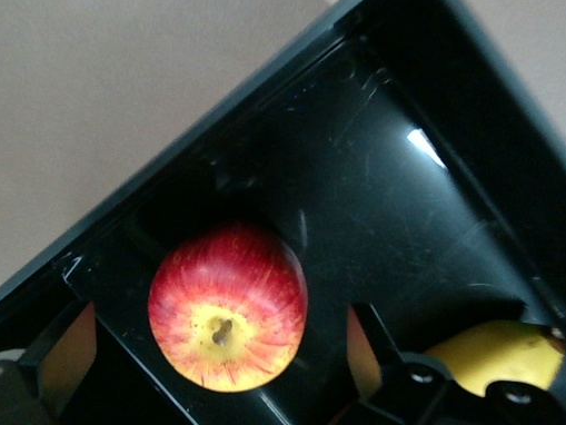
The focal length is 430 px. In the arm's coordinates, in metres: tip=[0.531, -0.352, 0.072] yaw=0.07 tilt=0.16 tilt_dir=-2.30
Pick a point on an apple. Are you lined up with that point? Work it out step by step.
Apple: at (228, 306)
Spot straight below the gripper: (226, 308)
Error right in the image ~ 0.001 m
Error up in the image ~ 0.001 m
Image right, in the arm's axes = (cos(yaw), sin(yaw)) = (cos(0.07), sin(0.07)) = (0.998, 0.070)
Image up, in the arm's axes = (-sin(yaw), cos(yaw)) = (-0.070, 0.998)
Move = error right * image right + error up * image up = 0.001 * (0.998, 0.070) + 0.001 * (-0.070, 0.998) = (0.001, 0.001) m
Target = tip + move = (0.531, -0.352) + (0.001, 0.001) = (0.532, -0.351) m
Length of the move = sqrt(0.001**2 + 0.001**2) = 0.001 m
Lined up (within 0.02 m)? 0.001 < 0.02, so yes
